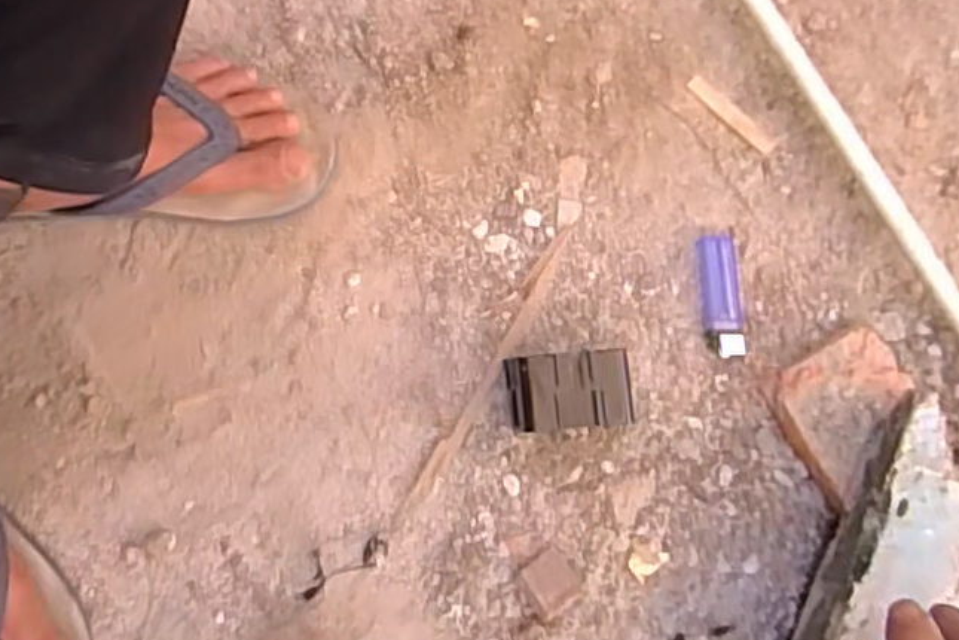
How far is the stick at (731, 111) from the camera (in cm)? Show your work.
Edges: (688, 80), (772, 153)
Real span ≈ 7.9 cm
Span in the image = sqrt((772 - 688)^2 + (153 - 80)^2) = 111 px
Focal length ≈ 880 px
Distance = focal length * real span / span in the image = 880 * 7.9 / 111 = 62.6 cm
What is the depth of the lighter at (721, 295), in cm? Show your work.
Edges: (713, 232), (728, 360)
Real span ≈ 8.7 cm
Span in the image = sqrt((728 - 713)^2 + (360 - 232)^2) = 129 px
Distance = focal length * real span / span in the image = 880 * 8.7 / 129 = 59.3 cm
